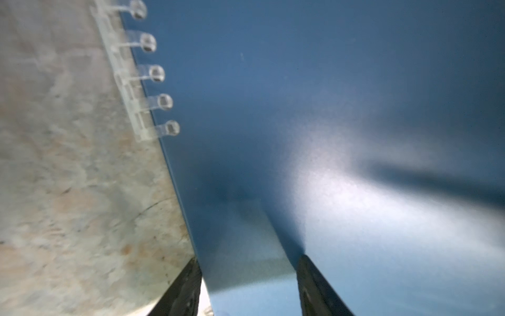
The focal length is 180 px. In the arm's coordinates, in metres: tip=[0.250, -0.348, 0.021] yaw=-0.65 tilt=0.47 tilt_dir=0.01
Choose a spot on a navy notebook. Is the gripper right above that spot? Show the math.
Navy notebook: pixel (360, 109)
Going straight down, the gripper lands at: (246, 253)
Offset right in the picture ≈ 0.038 m
Offset up in the picture ≈ 0.073 m
Picture right, in the arm's axes = (cos(yaw), sin(yaw)) = (cos(-0.65), sin(-0.65)) = (0.796, -0.605)
Picture up, in the arm's axes = (-sin(yaw), cos(yaw)) = (0.605, 0.796)
Move = offset right × picture right + offset up × picture up = 0.038 × (0.796, -0.605) + 0.073 × (0.605, 0.796) = (0.074, 0.035) m
Goal = tip + move = (0.250, -0.348) + (0.074, 0.035) = (0.324, -0.313) m
Distance to move = √(0.074² + 0.035²) = 0.082 m
Lined up (within 0.02 m)? 0.082 ≥ 0.02, so no
